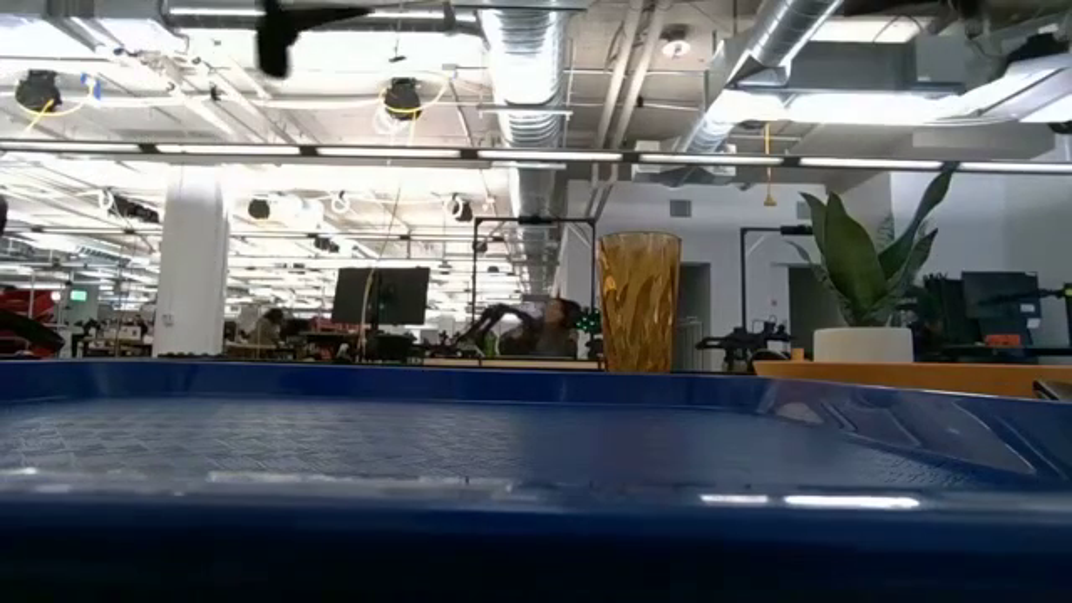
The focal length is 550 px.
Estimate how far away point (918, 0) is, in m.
0.48
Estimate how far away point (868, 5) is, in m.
0.50
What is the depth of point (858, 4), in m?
0.50
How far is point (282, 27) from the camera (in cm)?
47.3
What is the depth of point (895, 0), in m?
0.49
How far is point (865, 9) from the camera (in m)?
0.50
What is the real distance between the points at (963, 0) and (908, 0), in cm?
4.5
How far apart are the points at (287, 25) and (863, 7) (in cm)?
51.6
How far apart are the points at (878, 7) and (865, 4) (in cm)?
1.2
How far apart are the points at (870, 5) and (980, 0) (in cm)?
8.9
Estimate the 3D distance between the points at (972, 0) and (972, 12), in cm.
1.5
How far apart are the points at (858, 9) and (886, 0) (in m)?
0.02
